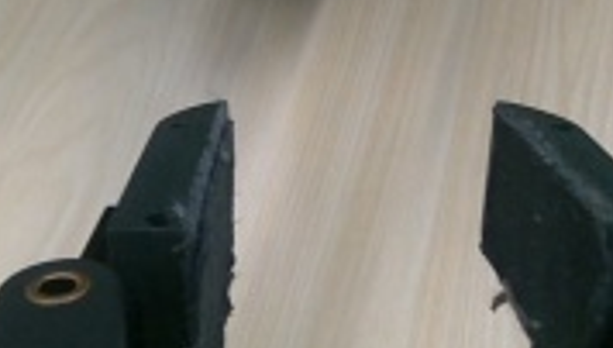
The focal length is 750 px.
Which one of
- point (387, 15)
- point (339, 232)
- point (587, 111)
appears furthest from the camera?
point (387, 15)

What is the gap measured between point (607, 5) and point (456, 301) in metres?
0.145

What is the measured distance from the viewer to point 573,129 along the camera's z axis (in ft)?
0.311

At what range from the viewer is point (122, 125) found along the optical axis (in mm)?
278

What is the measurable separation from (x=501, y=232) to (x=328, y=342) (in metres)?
0.144

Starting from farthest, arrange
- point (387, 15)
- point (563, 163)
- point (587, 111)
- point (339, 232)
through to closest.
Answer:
1. point (387, 15)
2. point (587, 111)
3. point (339, 232)
4. point (563, 163)

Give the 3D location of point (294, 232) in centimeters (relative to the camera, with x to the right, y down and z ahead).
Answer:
(-0.4, 1.9, 25.6)

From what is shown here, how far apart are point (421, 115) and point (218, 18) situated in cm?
9.2

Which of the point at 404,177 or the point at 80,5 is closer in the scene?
the point at 404,177

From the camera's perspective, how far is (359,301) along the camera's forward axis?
0.799 feet

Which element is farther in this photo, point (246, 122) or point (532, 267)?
point (246, 122)

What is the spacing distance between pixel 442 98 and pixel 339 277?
81 mm

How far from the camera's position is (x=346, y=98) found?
282 mm

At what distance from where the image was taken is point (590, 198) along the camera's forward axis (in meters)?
0.080

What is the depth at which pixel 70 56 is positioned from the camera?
0.966 ft

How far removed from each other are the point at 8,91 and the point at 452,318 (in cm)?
18.5

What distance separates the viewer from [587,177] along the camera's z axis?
8.4 centimetres

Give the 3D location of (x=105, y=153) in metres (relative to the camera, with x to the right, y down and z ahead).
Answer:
(-0.074, -0.008, 0.272)

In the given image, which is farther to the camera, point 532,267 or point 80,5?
point 80,5

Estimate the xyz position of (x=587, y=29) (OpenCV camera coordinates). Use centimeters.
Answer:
(11.2, -5.8, 29.5)

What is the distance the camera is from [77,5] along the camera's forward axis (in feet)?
1.009

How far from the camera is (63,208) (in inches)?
10.31
